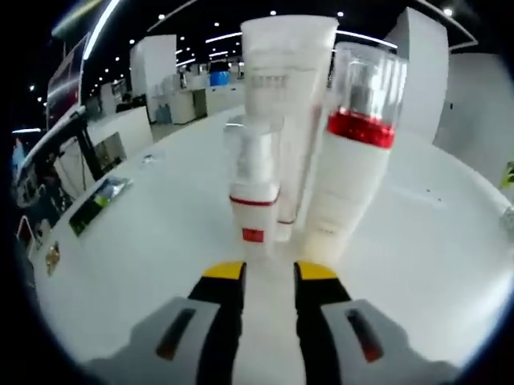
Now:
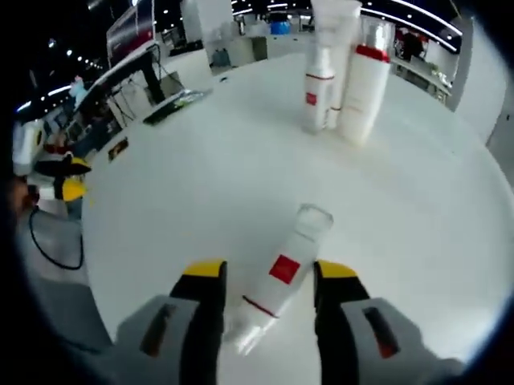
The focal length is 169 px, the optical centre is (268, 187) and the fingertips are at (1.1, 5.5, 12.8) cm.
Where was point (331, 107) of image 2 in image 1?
[281, 221]
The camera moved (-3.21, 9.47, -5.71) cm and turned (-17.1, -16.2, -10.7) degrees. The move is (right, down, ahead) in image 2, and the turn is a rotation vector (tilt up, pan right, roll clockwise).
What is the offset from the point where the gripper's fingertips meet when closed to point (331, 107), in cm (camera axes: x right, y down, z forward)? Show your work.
Same point in image 1: (281, 221)
Lens distortion: too large to triangulate
Depth ≈ 19.3 cm
Right of the camera ≈ 8.3 cm
Down from the camera ≈ -10.6 cm
From the fingertips = (right, down, depth) - fingertips = (8.3, -10.6, 19.3) - (1.1, 5.5, 12.8) = (7.2, -16.1, 6.5) cm
If I closed now, would that point be between the fingertips? no
